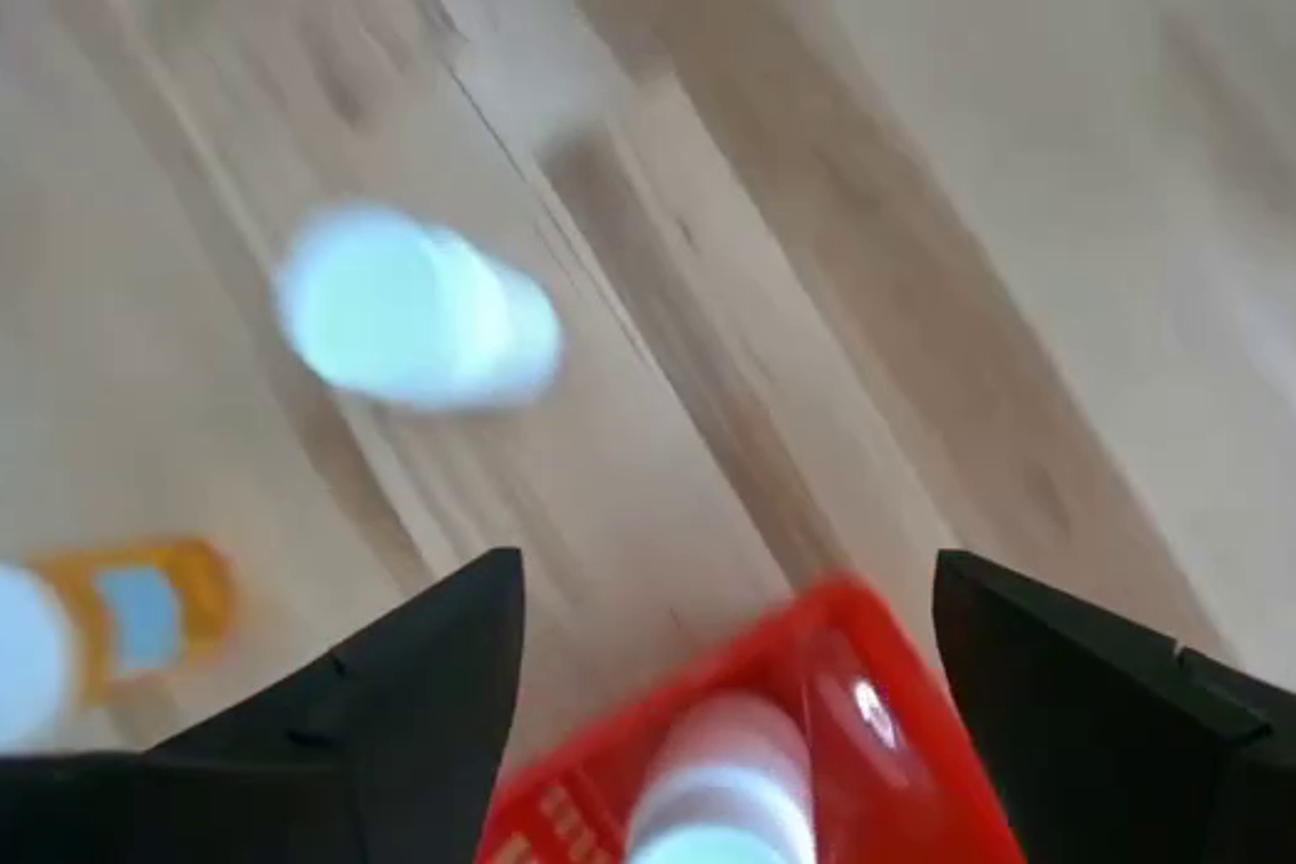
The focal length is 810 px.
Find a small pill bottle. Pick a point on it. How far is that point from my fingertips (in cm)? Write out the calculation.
Where the fingertips would meet: pixel (740, 579), depth: about 10.9 cm
Small pill bottle: pixel (13, 641), depth: about 18.4 cm
Forward = object depth - fingertip depth = 18.4 - 10.9 = 7.5 cm
Right of the fingertips: about -16.0 cm
Down from the fingertips: about 2.8 cm
Distance = sqrt(forward^2 + right^2 + down^2) = sqrt(7.5^2 + (-16.0)^2 + 2.8^2) = 17.9 cm
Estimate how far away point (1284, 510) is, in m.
0.199
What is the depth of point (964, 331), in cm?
21.1
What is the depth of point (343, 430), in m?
0.238
